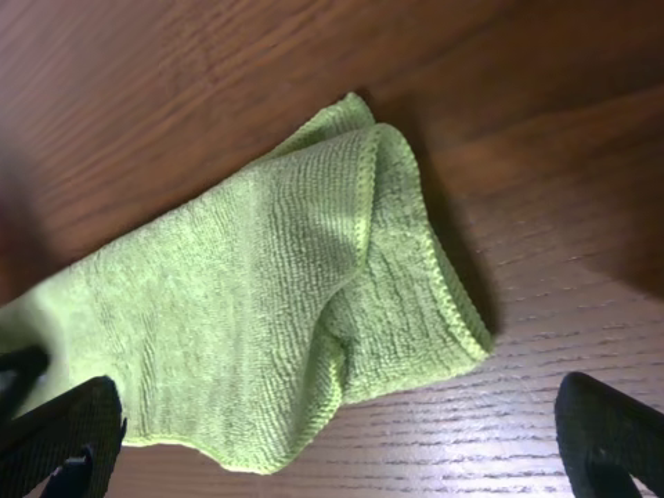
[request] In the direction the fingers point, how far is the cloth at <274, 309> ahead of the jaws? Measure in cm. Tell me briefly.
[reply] 5.3 cm in the pointing direction.
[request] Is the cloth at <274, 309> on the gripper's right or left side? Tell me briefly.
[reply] That's left.
